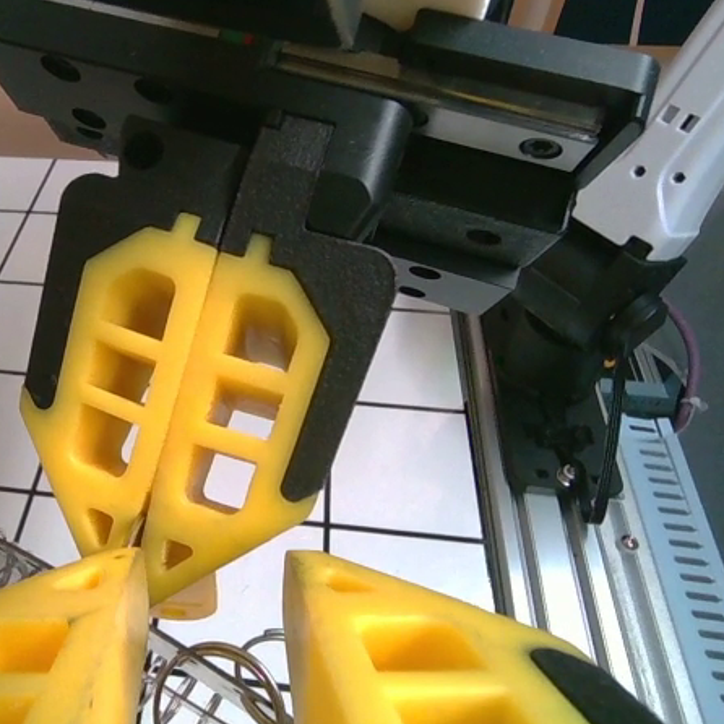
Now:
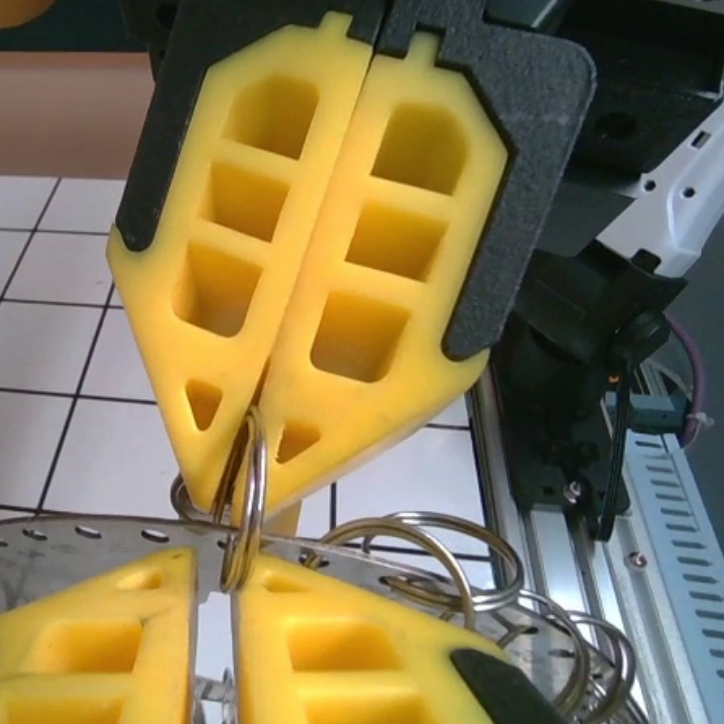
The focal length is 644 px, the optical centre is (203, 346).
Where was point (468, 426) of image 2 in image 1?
[463, 409]
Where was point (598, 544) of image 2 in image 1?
[590, 527]
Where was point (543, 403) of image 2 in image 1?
[538, 387]
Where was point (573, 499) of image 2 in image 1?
[567, 482]
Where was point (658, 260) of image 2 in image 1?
[649, 247]
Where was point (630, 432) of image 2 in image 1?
[624, 416]
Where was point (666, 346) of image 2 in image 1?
[662, 330]
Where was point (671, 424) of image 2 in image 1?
[664, 410]
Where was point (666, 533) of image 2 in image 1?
[658, 516]
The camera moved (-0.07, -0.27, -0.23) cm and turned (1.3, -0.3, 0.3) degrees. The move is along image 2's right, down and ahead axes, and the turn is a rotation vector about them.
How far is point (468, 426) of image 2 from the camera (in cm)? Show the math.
In image 1: (463, 409)
Lens distortion: small
Without the rotation = (463, 409) rotated by (-1.3, 0.3, -0.3) degrees = (468, 423)
Parallax in y = 423 − 426 = -3 px, too small to triangulate
Depth by eye ≈ 47.2 cm
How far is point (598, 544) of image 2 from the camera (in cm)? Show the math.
In image 1: (590, 527)
Lens distortion: small
Without the rotation = (590, 527) rotated by (-1.3, 0.3, -0.3) degrees = (598, 541)
Parallax in y = 541 − 544 = -3 px, too small to triangulate
Depth by eye ≈ 40.5 cm
